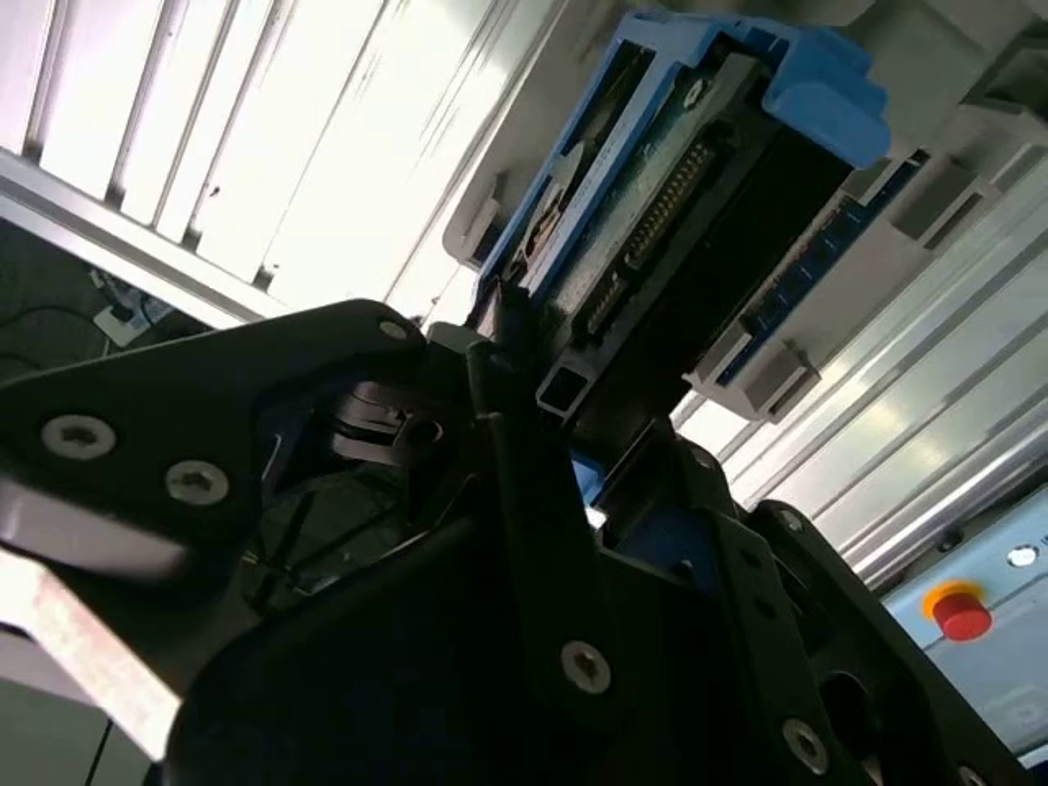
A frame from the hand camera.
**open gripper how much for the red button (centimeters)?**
About 2.8 cm

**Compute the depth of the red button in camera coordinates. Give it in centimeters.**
About 39.0 cm

